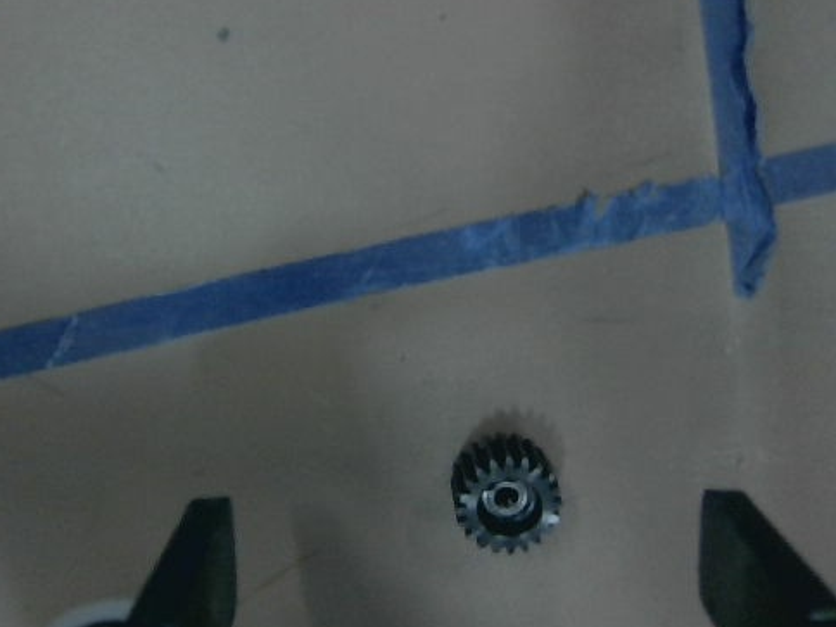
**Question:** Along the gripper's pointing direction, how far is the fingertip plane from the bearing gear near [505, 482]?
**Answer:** 0.5 cm.

